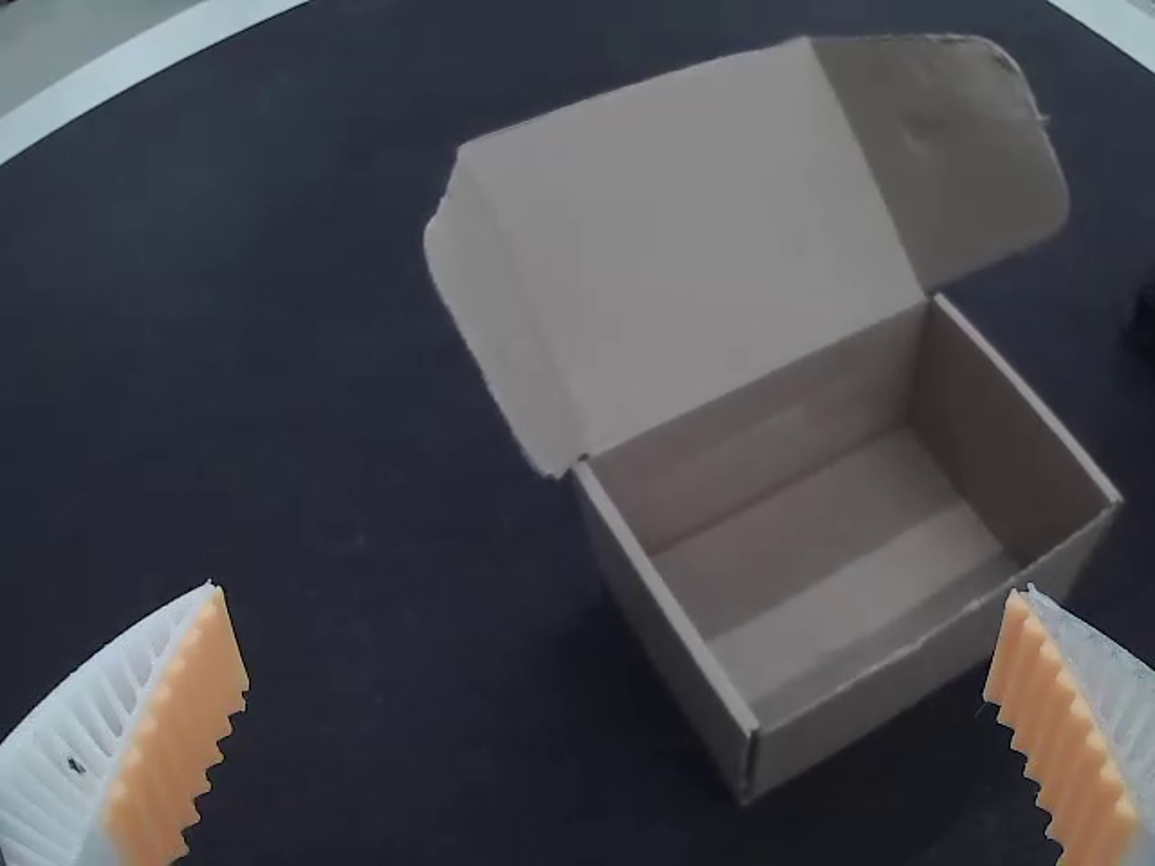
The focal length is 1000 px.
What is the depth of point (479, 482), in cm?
47.6
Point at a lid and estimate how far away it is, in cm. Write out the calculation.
Position in the image: (652, 244)
Endpoints: (677, 72), (810, 351)
Apparent size = sqrt((810 - 677)**2 + (351 - 72)**2) = 309 px
Actual size ~ 12.5 cm
Distance = focal length * actual size / apparent size = 1000 * 12.5 / 309 = 40.5 cm
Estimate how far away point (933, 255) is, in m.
0.391
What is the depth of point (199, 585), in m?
0.454
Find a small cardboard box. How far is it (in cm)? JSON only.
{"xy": [688, 266], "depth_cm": 37.6}
